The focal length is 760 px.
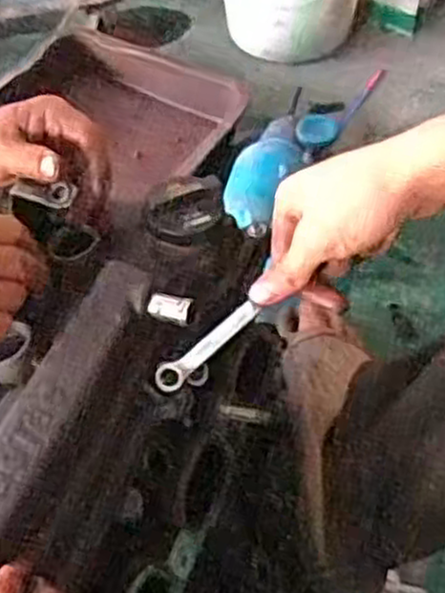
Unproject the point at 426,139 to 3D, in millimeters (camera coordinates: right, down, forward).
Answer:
(103, -80, 395)

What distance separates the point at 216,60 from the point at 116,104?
8.97 inches

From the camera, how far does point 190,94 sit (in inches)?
57.14

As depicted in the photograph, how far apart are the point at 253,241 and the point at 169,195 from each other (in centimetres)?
8.1

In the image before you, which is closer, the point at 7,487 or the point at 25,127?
the point at 7,487

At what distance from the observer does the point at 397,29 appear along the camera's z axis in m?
1.624

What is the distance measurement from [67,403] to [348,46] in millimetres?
1332

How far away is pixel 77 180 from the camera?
20.06 inches

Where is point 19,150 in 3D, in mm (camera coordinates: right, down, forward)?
(-128, -92, 466)

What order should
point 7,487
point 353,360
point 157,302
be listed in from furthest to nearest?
point 353,360 > point 157,302 > point 7,487

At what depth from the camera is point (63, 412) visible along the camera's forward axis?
0.421 meters

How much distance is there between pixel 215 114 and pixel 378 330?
542mm

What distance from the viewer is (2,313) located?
17.09 inches

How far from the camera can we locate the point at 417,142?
0.397 metres

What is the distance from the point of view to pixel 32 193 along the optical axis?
0.475 m

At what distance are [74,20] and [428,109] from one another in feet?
2.419

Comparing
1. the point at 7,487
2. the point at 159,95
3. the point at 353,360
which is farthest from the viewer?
the point at 159,95

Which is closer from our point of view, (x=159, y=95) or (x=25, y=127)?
(x=25, y=127)

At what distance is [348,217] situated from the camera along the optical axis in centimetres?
40.8

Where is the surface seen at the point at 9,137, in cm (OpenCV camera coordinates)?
(-14.0, -10.5, 48.4)

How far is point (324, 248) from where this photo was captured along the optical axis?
0.415 metres

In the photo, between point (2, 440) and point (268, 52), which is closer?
point (2, 440)

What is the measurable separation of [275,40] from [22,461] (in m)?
1.303
